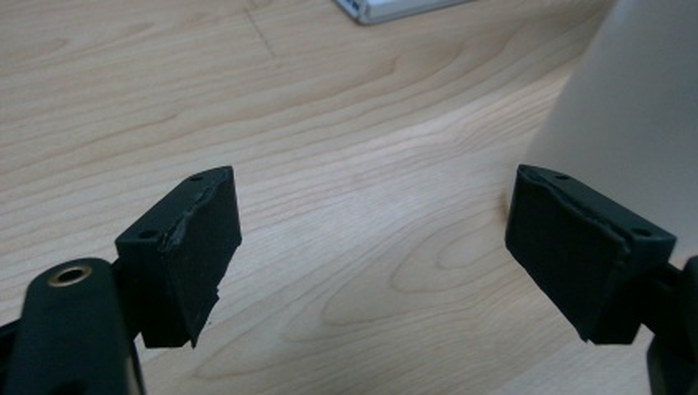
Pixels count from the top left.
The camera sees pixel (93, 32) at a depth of 0.227 metres.
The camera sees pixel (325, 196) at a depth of 0.165 metres.
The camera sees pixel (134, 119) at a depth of 0.186 metres.
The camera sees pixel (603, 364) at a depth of 0.129 metres.
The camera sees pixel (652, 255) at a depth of 0.067 metres.
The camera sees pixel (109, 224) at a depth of 0.151 metres.
